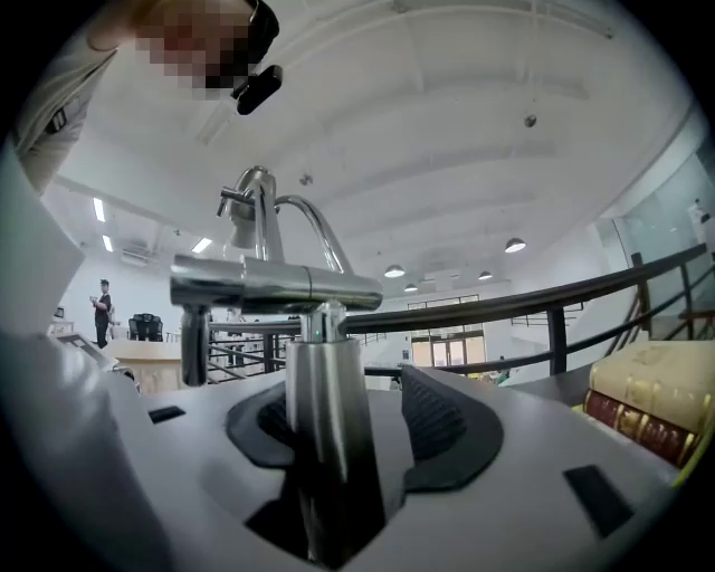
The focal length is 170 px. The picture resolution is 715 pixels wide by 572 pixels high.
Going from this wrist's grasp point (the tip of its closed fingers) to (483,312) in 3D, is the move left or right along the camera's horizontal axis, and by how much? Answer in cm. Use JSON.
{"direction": "right", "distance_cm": 45.1}

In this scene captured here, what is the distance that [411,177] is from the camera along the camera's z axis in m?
3.064

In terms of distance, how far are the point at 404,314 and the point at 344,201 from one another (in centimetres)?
375.3

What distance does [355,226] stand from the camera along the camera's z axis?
181.89 inches

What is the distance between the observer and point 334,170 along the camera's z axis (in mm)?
2878

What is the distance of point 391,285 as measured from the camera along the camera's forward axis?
7.335 metres

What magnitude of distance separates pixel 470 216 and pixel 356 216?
124.73 inches

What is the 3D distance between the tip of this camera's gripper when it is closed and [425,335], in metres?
8.498

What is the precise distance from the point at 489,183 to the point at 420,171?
174.5 centimetres

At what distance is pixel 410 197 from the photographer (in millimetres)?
3612

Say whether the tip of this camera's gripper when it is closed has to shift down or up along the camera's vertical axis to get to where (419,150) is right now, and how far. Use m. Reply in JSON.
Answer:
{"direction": "up", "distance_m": 2.465}

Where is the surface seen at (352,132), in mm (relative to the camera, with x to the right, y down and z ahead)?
(-97, -2322, 2070)

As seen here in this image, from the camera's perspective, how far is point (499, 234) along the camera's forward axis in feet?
14.674

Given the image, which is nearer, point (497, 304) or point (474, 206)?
point (497, 304)

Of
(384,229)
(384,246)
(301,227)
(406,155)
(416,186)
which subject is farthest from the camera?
(384,246)

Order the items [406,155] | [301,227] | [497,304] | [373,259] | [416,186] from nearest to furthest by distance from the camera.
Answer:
[497,304], [406,155], [416,186], [301,227], [373,259]

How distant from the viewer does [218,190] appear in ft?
6.872

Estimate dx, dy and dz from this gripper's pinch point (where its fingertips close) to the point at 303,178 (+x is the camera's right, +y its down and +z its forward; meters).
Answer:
(-0.752, -1.500, 1.922)

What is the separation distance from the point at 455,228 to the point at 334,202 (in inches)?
140.77

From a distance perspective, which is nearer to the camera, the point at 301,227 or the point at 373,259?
the point at 301,227

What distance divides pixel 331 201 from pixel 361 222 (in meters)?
1.104

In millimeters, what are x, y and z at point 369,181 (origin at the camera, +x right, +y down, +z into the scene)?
(218, -2142, 3212)

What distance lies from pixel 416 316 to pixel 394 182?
3499 millimetres

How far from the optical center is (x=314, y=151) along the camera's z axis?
234.1 centimetres

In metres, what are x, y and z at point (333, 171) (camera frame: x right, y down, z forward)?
(-0.491, -2.180, 2.901)

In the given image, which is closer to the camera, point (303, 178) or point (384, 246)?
point (303, 178)

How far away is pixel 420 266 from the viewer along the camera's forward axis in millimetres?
6816
